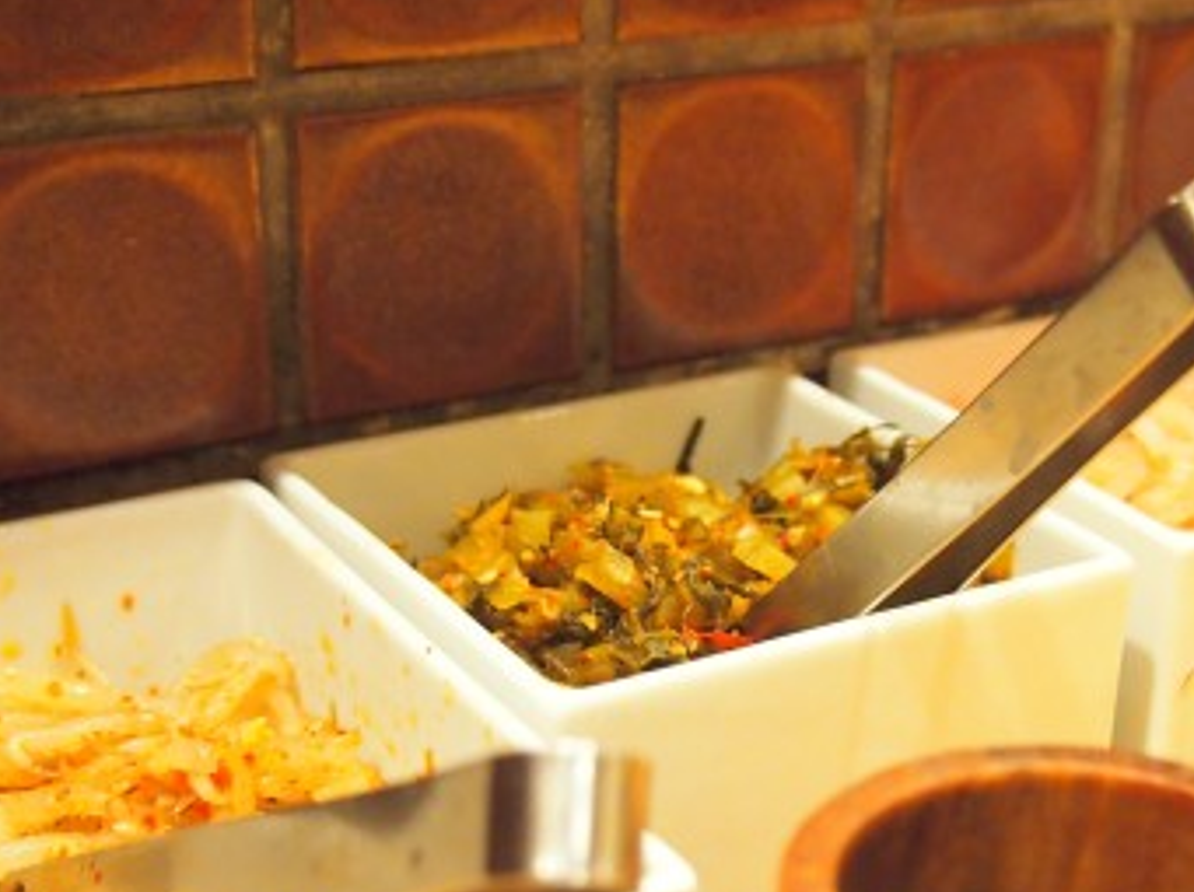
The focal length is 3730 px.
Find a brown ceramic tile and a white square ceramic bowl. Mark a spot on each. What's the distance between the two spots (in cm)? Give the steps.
Brown ceramic tile: at (99, 302), depth ≈ 76.3 cm
White square ceramic bowl: at (747, 694), depth ≈ 69.8 cm
Offset in the image plane ≈ 15.4 cm
Depth offset = 76.3 - 69.8 = 6.5 cm
Distance = √(offset in the image plane² + depth offset²) = √(15.4² + 6.5²) = 16.7 cm
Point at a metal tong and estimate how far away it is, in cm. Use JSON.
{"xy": [362, 862], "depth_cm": 58.9}
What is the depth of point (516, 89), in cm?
79.6
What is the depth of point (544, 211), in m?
0.812
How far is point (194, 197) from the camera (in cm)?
76.4
